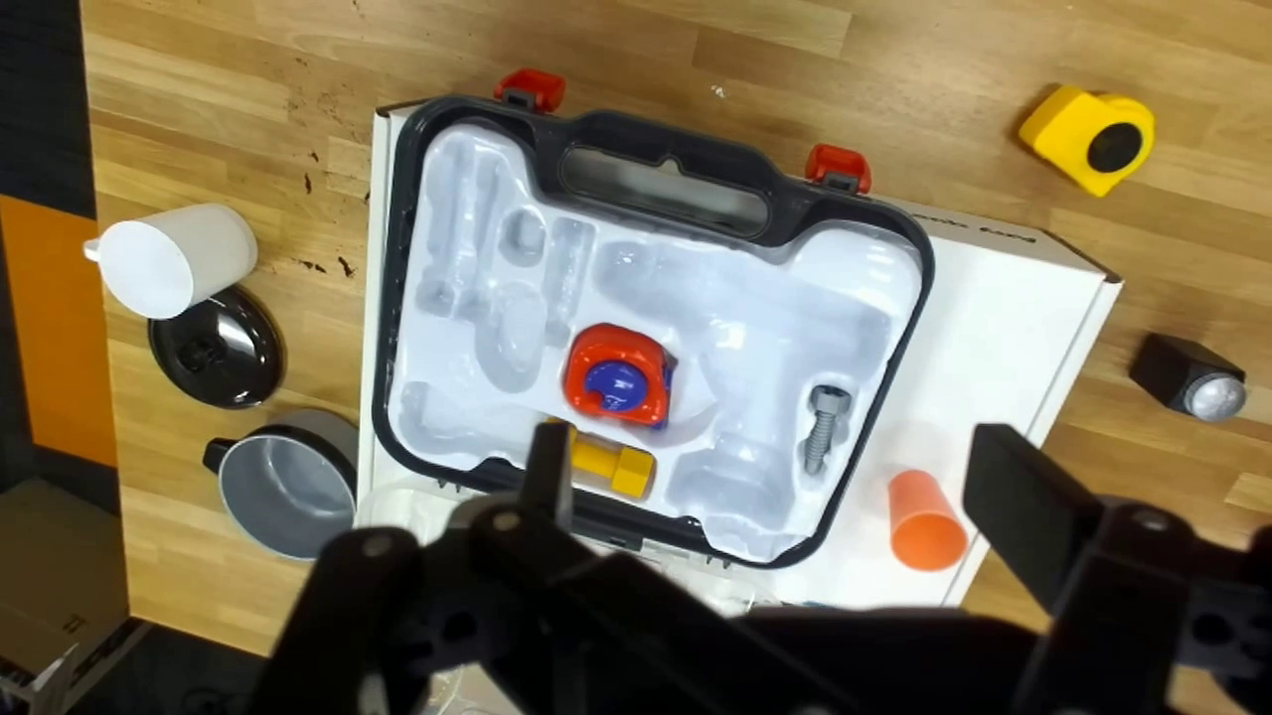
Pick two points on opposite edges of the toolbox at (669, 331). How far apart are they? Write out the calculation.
Physical size ≈ 28.6 cm
Edges: (383, 259), (887, 387)
Size in the image = √((887 − 383)² + (387 − 259)²) = 520 px
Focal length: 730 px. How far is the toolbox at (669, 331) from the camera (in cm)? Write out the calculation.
Distance = focal length × physical size ÷ size in the image = 730 × 28.6 ÷ 520 = 40.1 cm
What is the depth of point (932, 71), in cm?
46.4
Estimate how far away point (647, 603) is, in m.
0.089
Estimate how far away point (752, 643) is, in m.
0.080
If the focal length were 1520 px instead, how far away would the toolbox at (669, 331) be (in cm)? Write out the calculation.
Distance = focal length × physical size ÷ size in the image = 1520 × 28.6 ÷ 520 = 83.6 cm
